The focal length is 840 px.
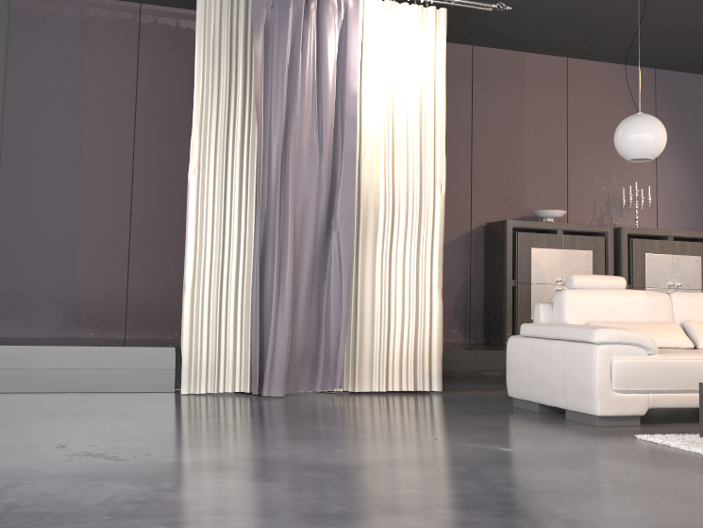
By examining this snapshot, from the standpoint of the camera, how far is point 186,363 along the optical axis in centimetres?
548

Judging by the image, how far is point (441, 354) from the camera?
6.13 meters

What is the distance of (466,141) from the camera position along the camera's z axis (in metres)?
7.58

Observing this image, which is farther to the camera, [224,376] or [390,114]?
[390,114]

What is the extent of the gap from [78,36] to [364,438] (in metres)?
4.22

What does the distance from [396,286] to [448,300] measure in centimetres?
152

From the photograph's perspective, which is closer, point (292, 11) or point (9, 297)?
point (292, 11)

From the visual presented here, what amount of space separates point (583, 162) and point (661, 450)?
4.49 m

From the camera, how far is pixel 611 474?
10.9 ft

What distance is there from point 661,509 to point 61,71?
5365 mm

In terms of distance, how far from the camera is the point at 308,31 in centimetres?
567

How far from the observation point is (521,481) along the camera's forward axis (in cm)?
313

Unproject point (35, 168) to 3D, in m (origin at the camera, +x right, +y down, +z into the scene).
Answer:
(-2.43, -0.73, 6.28)

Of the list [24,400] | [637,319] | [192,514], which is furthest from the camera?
[637,319]

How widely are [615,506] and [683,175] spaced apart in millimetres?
6315

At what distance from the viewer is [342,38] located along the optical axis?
230 inches

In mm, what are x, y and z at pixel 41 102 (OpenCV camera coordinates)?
(-2401, -1251, 6311)

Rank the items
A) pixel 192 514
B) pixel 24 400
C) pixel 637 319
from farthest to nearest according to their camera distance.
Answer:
pixel 637 319
pixel 24 400
pixel 192 514

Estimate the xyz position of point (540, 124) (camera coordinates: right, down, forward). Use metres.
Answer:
(1.75, -1.30, 7.85)

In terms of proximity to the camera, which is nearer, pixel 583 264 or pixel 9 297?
pixel 9 297

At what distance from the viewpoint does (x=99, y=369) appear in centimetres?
544

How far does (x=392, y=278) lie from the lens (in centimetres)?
604

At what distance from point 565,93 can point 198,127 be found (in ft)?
12.9
